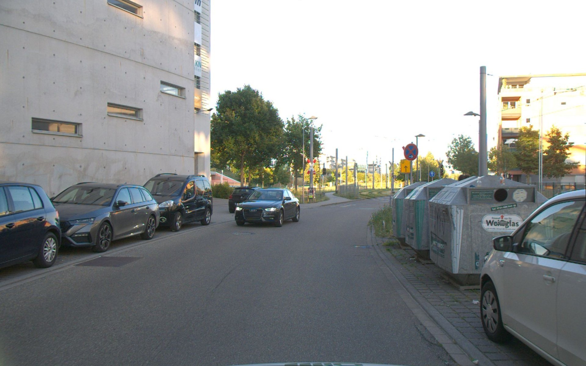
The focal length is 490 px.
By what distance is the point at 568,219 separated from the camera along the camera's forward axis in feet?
11.9

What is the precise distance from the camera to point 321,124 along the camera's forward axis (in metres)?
64.1

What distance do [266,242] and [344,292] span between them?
21.7 ft

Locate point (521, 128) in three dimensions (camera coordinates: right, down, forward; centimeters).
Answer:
(3154, -698, 6954)

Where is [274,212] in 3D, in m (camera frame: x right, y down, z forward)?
(-0.88, 1.16, 18.75)

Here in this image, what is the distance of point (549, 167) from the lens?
55.0 metres

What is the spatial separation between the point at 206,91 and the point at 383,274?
33303 millimetres

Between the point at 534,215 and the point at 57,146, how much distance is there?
18939mm

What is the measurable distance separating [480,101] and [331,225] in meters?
9.34

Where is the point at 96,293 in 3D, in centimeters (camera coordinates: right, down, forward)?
(-275, 148, 672)

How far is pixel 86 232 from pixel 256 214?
8.74m

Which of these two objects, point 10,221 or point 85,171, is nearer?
point 10,221

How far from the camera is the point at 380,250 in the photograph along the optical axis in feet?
39.9

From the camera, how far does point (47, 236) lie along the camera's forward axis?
8.74m

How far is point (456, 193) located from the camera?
7.43 m

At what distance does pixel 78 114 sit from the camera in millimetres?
20048

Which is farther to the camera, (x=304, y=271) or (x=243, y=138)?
(x=243, y=138)

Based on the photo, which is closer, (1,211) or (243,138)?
(1,211)

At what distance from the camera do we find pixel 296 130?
2452 inches

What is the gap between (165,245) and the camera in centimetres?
1211

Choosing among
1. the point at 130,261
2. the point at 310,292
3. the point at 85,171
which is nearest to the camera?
the point at 310,292

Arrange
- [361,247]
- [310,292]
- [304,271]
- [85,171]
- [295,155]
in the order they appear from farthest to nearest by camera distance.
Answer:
[295,155] → [85,171] → [361,247] → [304,271] → [310,292]

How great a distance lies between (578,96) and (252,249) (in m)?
76.2
